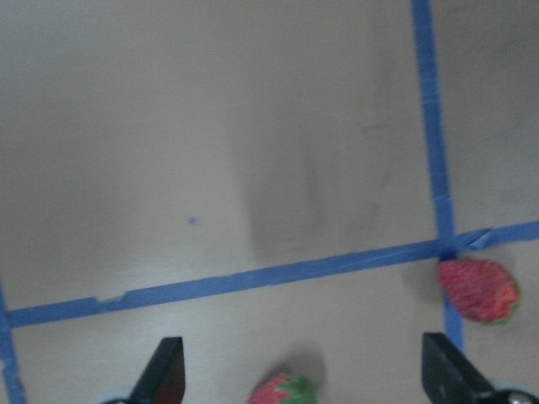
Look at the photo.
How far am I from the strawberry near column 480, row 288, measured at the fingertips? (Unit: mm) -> Close to 94 millimeters.
